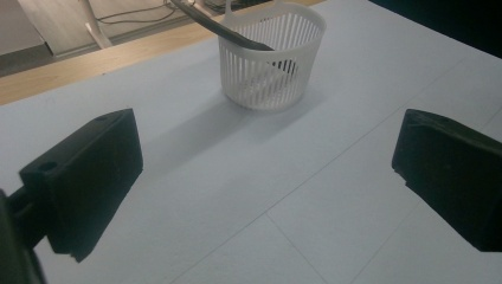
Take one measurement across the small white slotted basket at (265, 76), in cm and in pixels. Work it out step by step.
Real size ≈ 11.2 cm
Opposite edges: (220, 55), (315, 55)
Apparent size = 315 − 220 = 95 px
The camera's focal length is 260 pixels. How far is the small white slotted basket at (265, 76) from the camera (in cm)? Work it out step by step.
Distance = focal length × real size / apparent size = 260 × 11.2 / 95 = 30.7 cm
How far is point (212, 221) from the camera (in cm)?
23.9
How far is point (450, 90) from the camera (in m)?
0.40
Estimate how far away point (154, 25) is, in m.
1.65
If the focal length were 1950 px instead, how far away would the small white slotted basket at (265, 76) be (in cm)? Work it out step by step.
Distance = focal length × real size / apparent size = 1950 × 11.2 / 95 = 229.9 cm
